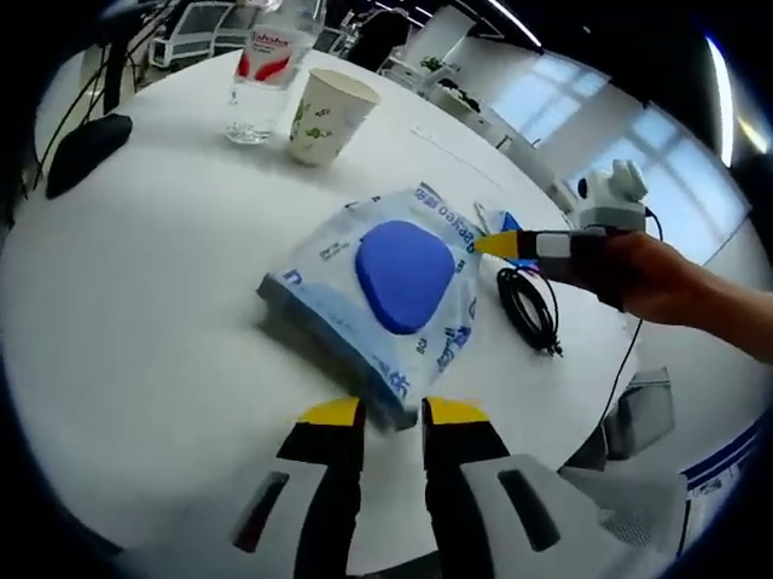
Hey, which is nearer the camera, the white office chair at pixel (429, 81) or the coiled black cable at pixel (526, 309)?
the coiled black cable
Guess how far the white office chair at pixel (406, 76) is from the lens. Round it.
2.14 m
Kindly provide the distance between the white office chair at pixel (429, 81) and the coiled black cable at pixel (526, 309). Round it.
2.38 m
